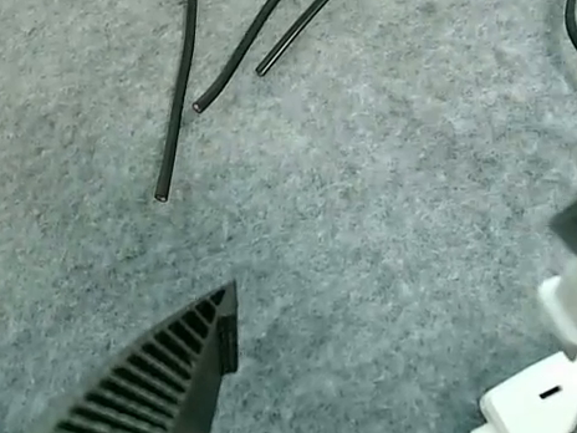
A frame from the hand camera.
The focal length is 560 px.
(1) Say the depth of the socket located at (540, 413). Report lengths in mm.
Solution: 165 mm
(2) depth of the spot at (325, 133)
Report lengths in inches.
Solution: 9.4 in
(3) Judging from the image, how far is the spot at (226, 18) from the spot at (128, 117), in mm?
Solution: 71 mm
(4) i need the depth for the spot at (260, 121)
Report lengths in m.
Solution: 0.250 m
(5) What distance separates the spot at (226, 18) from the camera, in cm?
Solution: 28.2 cm
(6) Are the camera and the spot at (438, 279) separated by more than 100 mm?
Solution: Yes
